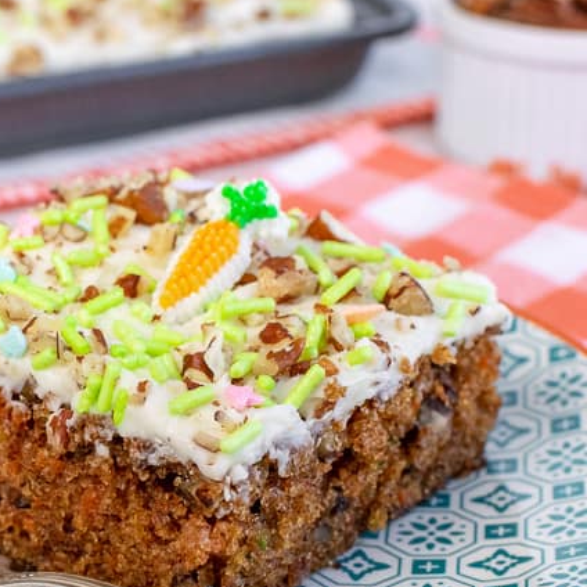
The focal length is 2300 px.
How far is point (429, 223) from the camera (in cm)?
42.4
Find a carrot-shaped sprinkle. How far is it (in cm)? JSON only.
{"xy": [215, 254], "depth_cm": 32.1}
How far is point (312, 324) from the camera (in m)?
0.31
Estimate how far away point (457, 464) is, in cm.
33.1
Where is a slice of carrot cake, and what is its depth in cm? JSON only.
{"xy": [169, 385], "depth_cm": 29.7}
